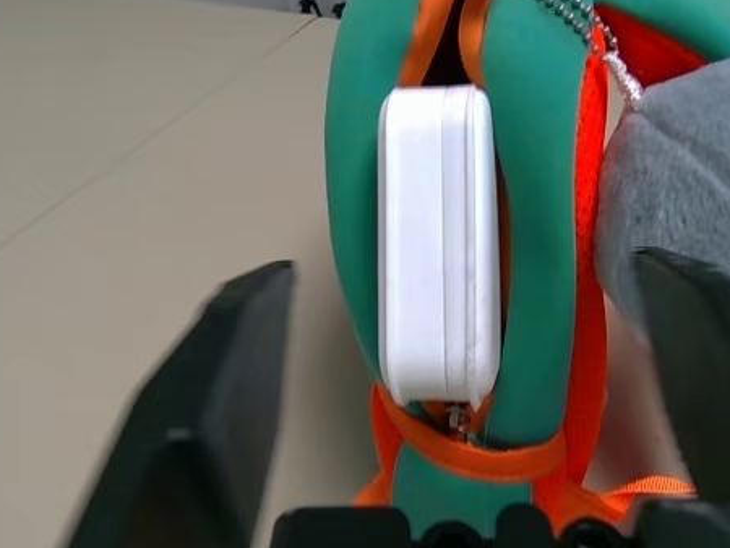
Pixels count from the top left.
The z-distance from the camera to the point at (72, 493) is 312 millimetres.
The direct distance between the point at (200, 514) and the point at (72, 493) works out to 257 millimetres.
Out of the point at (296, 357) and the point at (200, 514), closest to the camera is the point at (200, 514).
